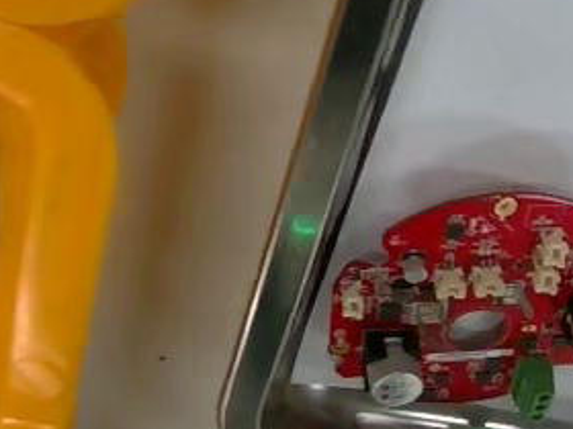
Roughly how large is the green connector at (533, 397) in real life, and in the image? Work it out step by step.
Physical size ≈ 2.1 cm
Endpoints: (533, 356), (533, 421)
Size in pixels = 421 - 356 = 65 px
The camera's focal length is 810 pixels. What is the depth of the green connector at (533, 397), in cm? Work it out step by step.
Distance = focal length · physical size / size in pixels = 810 · 2.1 / 65 = 26.2 cm
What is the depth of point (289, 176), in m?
0.20
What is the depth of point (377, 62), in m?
0.18
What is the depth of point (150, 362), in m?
0.27
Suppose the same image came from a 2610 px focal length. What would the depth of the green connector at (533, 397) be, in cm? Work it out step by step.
Distance = focal length · physical size / size in pixels = 2610 · 2.1 / 65 = 84.3 cm
